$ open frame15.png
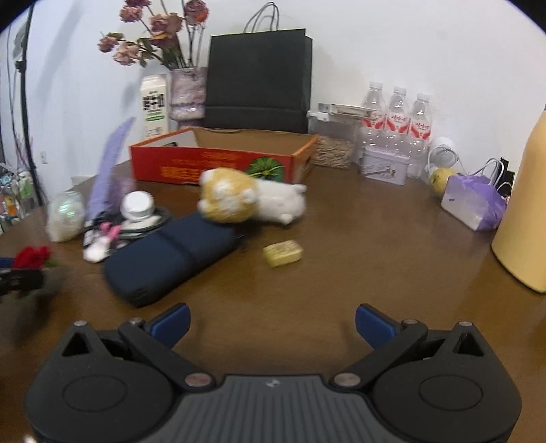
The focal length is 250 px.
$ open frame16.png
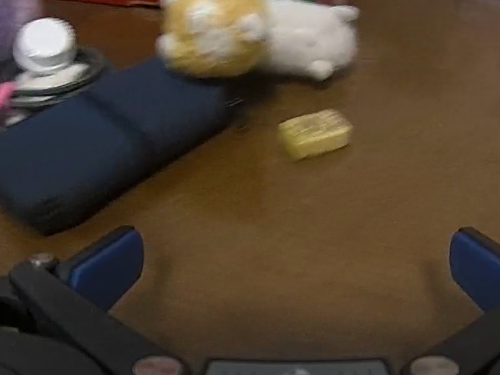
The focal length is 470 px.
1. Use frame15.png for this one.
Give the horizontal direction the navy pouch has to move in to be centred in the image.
right
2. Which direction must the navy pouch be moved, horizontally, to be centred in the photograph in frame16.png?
right
